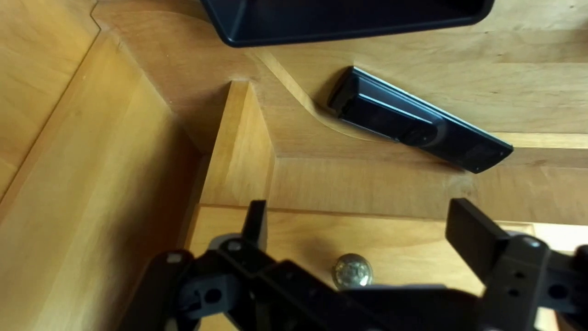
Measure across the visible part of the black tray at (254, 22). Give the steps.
Actual size ~ 16.0 cm
Edges: (212, 23), (474, 23)
Size in the image = 474 - 212 = 262 px
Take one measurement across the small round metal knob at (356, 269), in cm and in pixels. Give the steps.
Actual size ~ 2.1 cm
Edges: (332, 274), (371, 267)
Size in the image = sqrt((371 - 332)**2 + (274 - 267)**2) = 40 px
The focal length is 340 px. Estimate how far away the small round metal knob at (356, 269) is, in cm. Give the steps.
Distance = focal length * actual size / size in the image = 340 * 2.1 / 40 = 17.9 cm
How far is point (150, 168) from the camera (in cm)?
32.5
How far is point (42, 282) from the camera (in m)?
0.219
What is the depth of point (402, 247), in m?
0.195
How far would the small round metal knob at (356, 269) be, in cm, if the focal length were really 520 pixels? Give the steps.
Distance = focal length * actual size / size in the image = 520 * 2.1 / 40 = 27.3 cm
